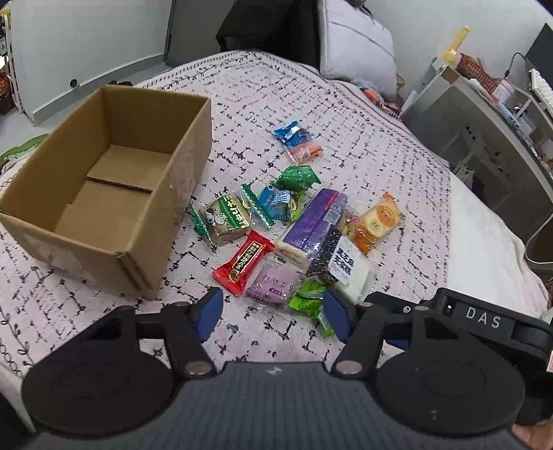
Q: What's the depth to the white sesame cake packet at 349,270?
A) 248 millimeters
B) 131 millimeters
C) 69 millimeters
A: A) 248 millimeters
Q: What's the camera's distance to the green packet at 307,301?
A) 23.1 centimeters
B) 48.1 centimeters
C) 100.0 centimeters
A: A) 23.1 centimeters
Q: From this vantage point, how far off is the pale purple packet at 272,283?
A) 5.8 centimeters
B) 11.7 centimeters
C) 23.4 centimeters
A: C) 23.4 centimeters
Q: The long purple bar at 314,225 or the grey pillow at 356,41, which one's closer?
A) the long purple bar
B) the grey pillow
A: A) the long purple bar
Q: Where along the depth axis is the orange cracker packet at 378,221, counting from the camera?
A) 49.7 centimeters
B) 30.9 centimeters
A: B) 30.9 centimeters
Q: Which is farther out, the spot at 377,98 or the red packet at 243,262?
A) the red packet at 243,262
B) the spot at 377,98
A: B) the spot at 377,98
